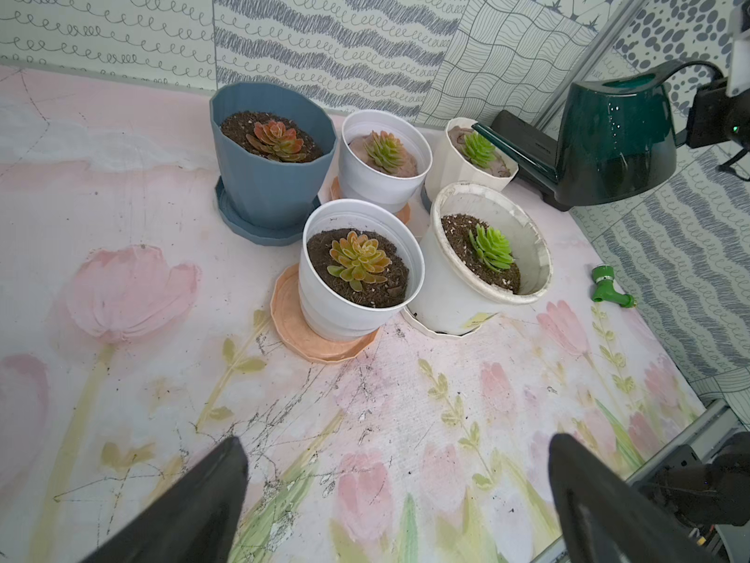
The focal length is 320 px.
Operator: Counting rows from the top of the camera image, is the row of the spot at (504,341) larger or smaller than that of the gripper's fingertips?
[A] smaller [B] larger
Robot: [A]
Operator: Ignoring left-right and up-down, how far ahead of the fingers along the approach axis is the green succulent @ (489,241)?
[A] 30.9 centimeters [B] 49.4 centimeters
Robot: [A]
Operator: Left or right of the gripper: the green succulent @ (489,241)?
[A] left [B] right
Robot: [B]
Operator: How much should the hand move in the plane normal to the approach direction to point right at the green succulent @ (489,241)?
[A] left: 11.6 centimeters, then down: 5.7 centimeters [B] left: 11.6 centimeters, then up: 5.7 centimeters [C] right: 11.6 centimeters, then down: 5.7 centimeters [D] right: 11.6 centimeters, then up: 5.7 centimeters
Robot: [C]
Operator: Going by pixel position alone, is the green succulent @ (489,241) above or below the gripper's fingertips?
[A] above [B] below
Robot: [A]
